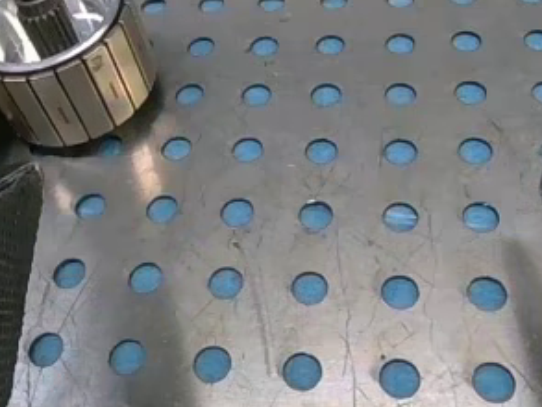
* **distance camera to the spot at pixel (132, 167) (metres):** 0.153
* **Euclidean distance the spot at pixel (258, 252) to the spot at pixel (271, 82) (metres):** 0.042
* **d(the spot at pixel (376, 332), the spot at pixel (102, 237)) (metres):** 0.055
* **proximity winner the spot at pixel (271, 82) vs the spot at pixel (376, 332):** spot at pixel (376, 332)
